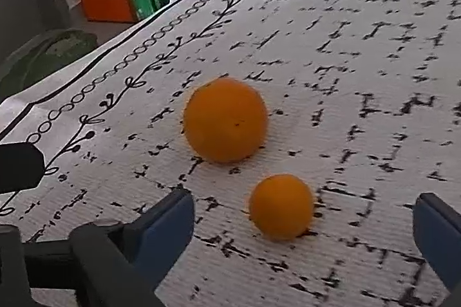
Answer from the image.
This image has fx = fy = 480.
Input: Work out the camera-relative left/right, up/down and forward/back move that takes the small orange located at (281, 207) to the spot where the large orange located at (225, 118) is.
Output: 0.026 m to the left; 0.030 m up; 0.038 m forward
Input: Considering only width, is the small orange located at (281, 207) narrow enough to pass between fingers opened to 0.04 m?
Output: yes
